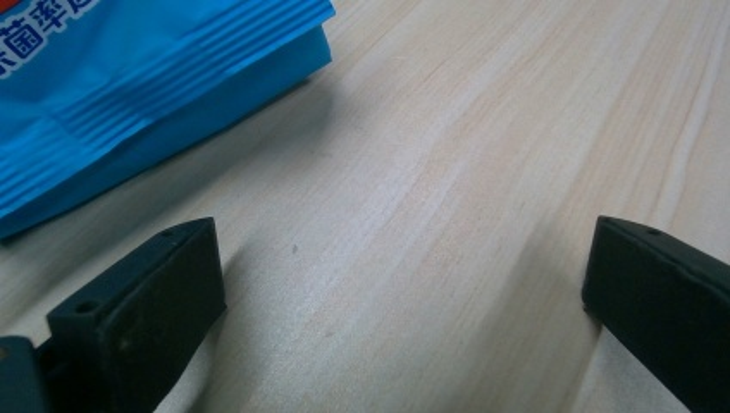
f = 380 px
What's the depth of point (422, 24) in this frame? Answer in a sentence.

Relative to the camera, point (422, 24) sits at a depth of 5.7 in.

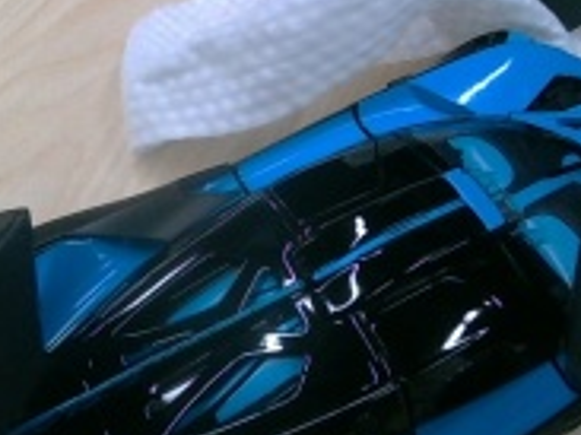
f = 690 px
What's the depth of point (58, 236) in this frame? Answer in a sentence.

Relative to the camera, point (58, 236) sits at a depth of 4.1 in.

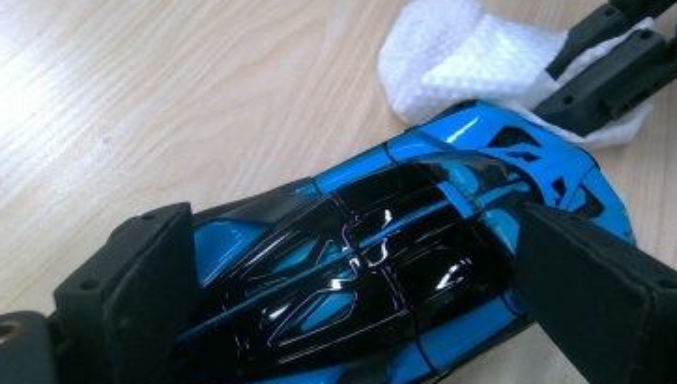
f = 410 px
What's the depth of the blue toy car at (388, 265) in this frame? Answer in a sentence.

Relative to the camera, the blue toy car at (388, 265) sits at a depth of 3.7 in.

